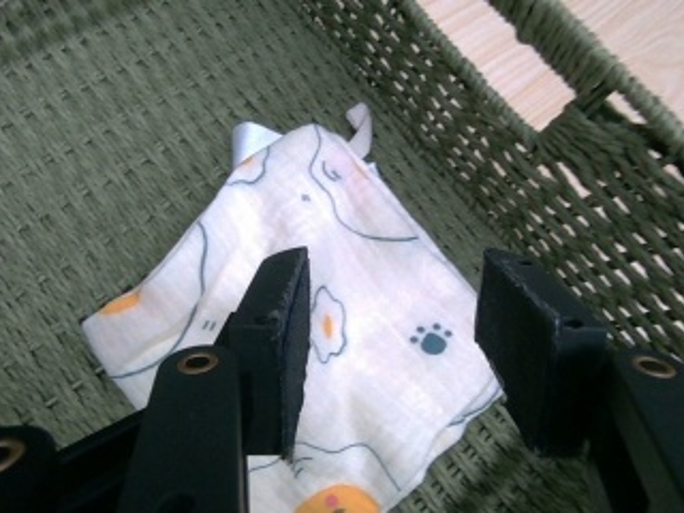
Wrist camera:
Seen from the camera, the surface at 272,358 lies at a depth of 2.9 in.
Depth-wise, the surface at 54,392 exceeds the woven wall @ 588,161 by 1.3 in.
The surface at 674,20 is at a depth of 12.5 in.
The camera sees the surface at 665,456 at a depth of 2.0 in.
